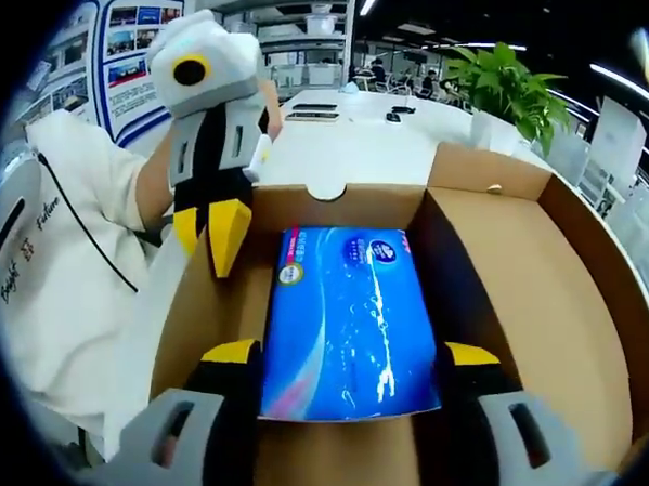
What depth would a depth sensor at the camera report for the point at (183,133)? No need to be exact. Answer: Its depth is about 14cm.
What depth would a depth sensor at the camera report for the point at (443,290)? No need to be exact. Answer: Its depth is about 13cm.
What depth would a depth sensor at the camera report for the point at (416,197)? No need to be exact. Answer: Its depth is about 16cm.
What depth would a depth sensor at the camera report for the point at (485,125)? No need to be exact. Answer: Its depth is about 41cm.
